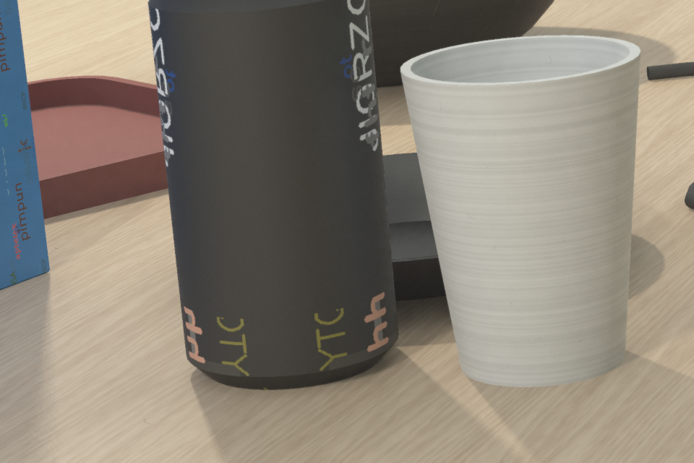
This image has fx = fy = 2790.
Judging by eye, the cup @ (530, 200) is 79.6 cm from the camera.
The distance between the camera and the point at (469, 9) comes out to 121.9 cm.
The distance from the camera to the point at (353, 59) is 82.0 cm.
